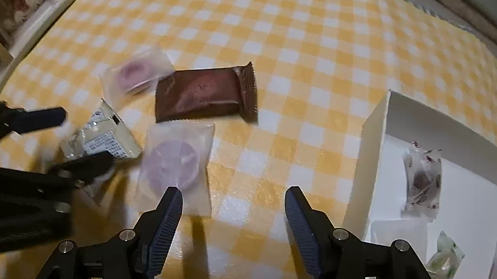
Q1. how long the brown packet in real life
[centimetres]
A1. I make the brown packet about 9.1 cm.

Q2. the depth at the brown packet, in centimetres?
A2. It's 17.9 cm away.

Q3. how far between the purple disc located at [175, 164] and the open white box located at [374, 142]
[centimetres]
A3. My estimate is 14.3 cm.

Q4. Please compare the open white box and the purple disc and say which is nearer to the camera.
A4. Should be the open white box.

